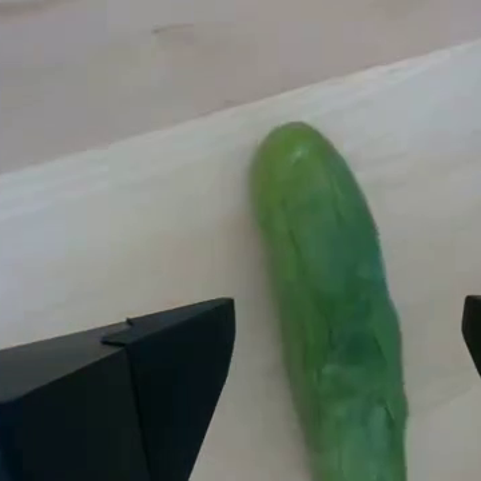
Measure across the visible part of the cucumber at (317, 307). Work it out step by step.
Actual size ~ 3.5 cm
Edge pixels: (279, 315), (388, 293)
Size in the image = sqrt((388 - 279)**2 + (315 - 293)**2) = 111 px
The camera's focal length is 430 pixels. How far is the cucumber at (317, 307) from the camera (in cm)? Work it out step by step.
Depth = focal length * actual size / size in the image = 430 * 3.5 / 111 = 13.6 cm
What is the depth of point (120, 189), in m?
0.144
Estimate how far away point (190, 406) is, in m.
0.083
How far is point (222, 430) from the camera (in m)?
0.159
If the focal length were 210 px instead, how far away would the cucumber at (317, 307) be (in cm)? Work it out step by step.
Depth = focal length * actual size / size in the image = 210 * 3.5 / 111 = 6.6 cm
